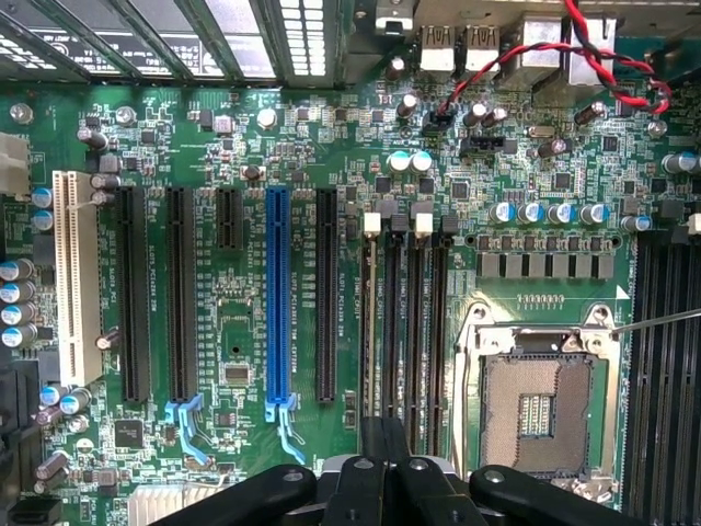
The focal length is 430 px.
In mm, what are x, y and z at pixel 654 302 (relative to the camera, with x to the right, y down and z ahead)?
(140, 16, 196)

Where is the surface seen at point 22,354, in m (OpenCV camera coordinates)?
(-0.142, 0.038, 0.186)

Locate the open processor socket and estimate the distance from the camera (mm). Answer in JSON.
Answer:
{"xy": [536, 412], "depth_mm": 199}

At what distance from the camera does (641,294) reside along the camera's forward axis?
0.644 ft

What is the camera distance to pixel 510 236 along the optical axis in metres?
0.19

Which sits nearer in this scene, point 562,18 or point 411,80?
point 562,18

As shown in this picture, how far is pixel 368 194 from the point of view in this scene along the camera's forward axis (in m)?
0.19

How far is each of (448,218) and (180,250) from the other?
4.36 inches

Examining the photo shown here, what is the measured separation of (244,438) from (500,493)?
0.449ft

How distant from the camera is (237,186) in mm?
186

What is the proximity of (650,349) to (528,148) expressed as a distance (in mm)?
109

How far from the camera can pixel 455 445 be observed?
0.648ft

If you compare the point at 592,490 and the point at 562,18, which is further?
the point at 592,490

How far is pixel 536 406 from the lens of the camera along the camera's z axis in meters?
0.20

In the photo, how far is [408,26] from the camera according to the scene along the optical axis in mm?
158

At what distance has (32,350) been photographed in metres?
0.19

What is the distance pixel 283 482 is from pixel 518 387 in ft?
0.47

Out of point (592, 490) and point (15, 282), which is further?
point (592, 490)
